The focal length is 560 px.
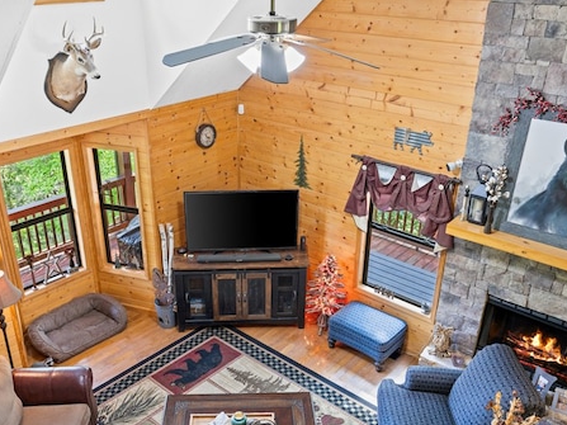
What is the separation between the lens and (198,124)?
21.6ft

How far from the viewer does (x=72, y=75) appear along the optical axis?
477 cm

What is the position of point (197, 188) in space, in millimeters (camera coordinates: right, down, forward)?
(-1060, -294, 6875)

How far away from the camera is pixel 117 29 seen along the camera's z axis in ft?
15.8

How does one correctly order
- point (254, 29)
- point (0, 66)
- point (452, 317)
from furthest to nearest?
1. point (452, 317)
2. point (0, 66)
3. point (254, 29)

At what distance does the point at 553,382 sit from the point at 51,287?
539cm

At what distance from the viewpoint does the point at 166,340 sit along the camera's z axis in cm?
640

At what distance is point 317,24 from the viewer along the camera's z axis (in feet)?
19.5

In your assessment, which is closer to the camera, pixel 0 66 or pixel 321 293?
pixel 0 66

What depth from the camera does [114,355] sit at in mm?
6128

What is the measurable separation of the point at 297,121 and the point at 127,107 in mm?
1949

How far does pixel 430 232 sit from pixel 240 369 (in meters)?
2.43

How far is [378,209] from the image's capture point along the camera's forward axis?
614 cm

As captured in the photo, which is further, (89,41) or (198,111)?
(198,111)

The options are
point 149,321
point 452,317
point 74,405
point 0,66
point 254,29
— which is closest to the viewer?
point 254,29

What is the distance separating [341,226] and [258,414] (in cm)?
259

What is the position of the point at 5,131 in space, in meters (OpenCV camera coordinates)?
(-2.35, -0.69, 4.68)

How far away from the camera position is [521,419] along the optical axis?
13.3 feet

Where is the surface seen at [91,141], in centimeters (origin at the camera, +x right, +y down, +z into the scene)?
(-220, -81, 639)

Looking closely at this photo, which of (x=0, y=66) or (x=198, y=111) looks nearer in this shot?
(x=0, y=66)

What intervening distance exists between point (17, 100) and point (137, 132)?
1.66 metres

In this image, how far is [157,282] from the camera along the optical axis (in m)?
6.47

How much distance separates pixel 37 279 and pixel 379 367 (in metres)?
4.09
